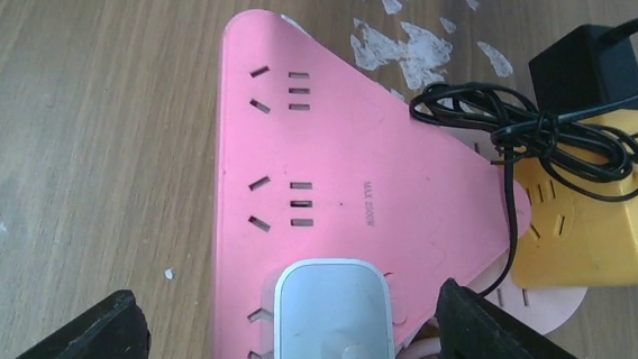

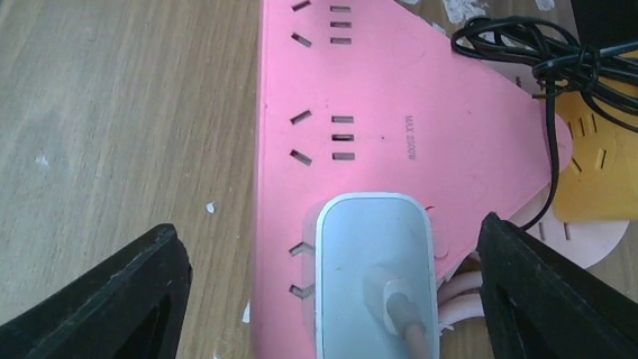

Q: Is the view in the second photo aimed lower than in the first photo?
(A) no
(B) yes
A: B
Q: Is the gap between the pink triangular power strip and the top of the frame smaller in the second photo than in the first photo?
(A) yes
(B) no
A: A
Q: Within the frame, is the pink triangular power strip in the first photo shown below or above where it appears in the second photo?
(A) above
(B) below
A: B
